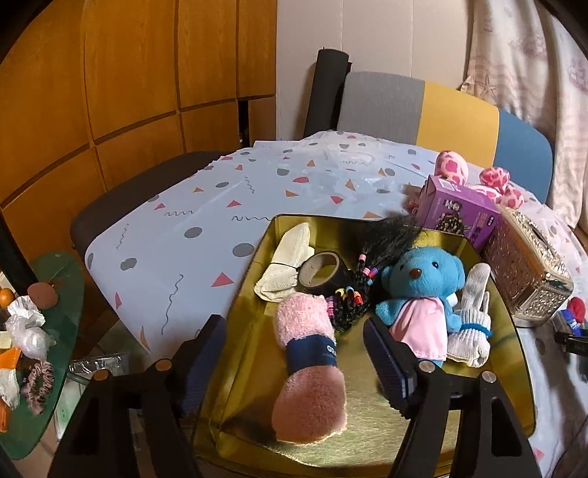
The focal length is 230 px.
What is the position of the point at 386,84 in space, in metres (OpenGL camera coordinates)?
(0.415, 0.711, -0.826)

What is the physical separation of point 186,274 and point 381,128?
975 millimetres

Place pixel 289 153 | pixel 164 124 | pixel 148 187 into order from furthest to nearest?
pixel 164 124, pixel 289 153, pixel 148 187

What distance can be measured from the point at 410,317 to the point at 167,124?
3.093 ft

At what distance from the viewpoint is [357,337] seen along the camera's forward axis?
0.209 metres

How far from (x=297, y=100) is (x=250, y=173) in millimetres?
1017

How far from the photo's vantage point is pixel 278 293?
0.767 ft

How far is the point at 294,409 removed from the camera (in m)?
0.121

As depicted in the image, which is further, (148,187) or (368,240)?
(148,187)

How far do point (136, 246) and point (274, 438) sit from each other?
0.343 m

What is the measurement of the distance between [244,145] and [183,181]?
2.387ft

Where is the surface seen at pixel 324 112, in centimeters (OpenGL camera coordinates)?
(15.1, 64.3, -105.3)

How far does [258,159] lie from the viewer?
1.982 feet

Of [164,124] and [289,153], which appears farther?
[164,124]

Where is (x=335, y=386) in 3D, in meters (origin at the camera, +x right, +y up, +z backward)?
(0.027, -0.095, -0.128)

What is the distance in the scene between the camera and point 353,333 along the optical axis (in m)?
0.213

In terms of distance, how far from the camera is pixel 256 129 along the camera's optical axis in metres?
1.221

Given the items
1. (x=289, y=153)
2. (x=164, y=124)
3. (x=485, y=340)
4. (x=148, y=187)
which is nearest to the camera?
(x=485, y=340)

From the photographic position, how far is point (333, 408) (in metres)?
0.117

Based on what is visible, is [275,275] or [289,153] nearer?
[275,275]

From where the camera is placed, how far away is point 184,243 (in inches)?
12.96

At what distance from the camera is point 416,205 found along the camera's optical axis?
0.401 m

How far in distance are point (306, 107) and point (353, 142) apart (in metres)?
0.696
